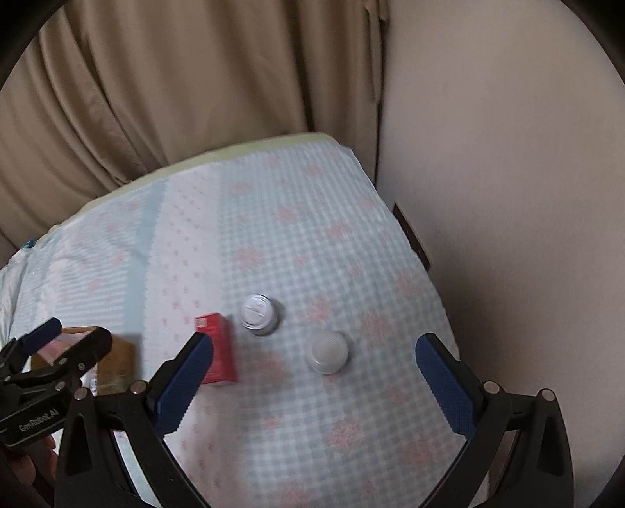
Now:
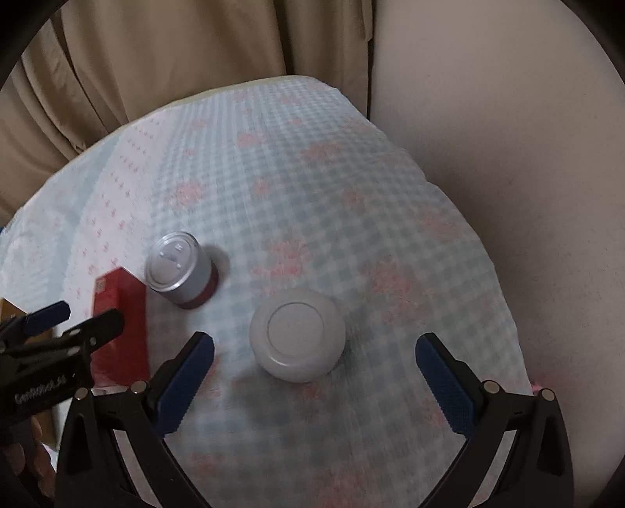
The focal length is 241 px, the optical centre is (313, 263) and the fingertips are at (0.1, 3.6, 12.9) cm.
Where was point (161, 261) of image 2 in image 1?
[249, 311]
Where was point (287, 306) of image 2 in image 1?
[322, 338]
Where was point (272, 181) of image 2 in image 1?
[307, 256]
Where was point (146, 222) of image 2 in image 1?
[219, 276]
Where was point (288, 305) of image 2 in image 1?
[322, 337]
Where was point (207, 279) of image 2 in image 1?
[275, 321]
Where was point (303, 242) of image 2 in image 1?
[327, 300]
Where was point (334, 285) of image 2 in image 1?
[344, 325]
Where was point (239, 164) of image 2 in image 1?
[283, 239]
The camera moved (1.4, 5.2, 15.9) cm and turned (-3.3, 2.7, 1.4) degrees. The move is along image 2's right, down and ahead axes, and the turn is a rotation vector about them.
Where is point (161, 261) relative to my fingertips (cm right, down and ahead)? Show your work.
In image 1: (249, 311)
Lens distortion: too large to triangulate
Depth ≈ 15.5 cm
Right of the camera ≈ -11.4 cm
Down from the camera ≈ -0.1 cm
Offset = (right, down, depth) - fingertips = (-11.4, -0.1, 15.5) - (0.1, 3.6, 12.9) = (-11.5, -3.7, 2.6) cm
If I closed now, would that point be between the fingertips? no
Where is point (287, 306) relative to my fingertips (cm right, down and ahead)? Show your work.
In image 1: (322, 338)
Lens distortion: too large to triangulate
Depth ≈ 13.8 cm
Right of the camera = (x - centre x) * depth / focal length = (287 - 313) * 13.8 / 241 = -1.5 cm
Down from the camera = (y - centre y) * depth / focal length = (306 - 263) * 13.8 / 241 = 2.5 cm
Offset = (right, down, depth) - fingertips = (-1.5, 2.5, 13.8) - (0.1, 3.6, 12.9) = (-1.6, -1.1, 0.9) cm
If I closed now, would that point be between the fingertips? maybe
